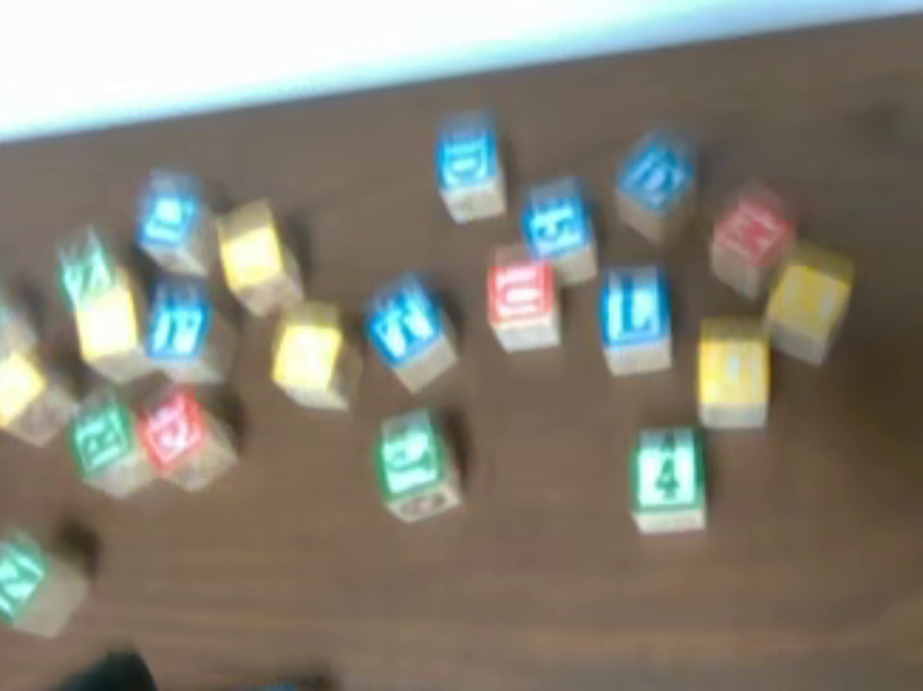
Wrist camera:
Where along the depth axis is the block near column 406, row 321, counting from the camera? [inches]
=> That's 17.6 inches.
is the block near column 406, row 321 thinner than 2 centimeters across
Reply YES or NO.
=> NO
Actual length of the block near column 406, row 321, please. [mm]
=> Roughly 51 millimeters.
